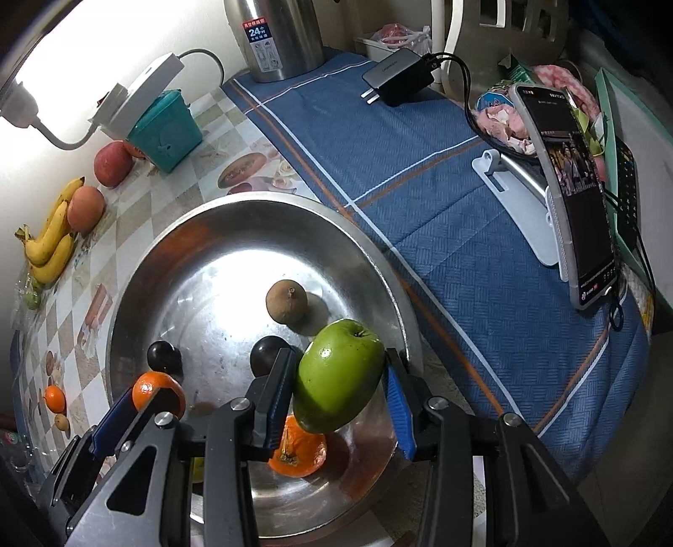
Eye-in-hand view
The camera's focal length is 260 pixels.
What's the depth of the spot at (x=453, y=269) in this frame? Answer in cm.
16 centimetres
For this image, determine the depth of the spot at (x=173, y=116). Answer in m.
0.20 metres
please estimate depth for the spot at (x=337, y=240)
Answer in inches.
6 inches
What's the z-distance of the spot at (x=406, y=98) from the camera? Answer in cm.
22 centimetres
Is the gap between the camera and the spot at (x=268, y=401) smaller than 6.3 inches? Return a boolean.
True
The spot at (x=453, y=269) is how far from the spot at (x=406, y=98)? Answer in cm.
20 centimetres
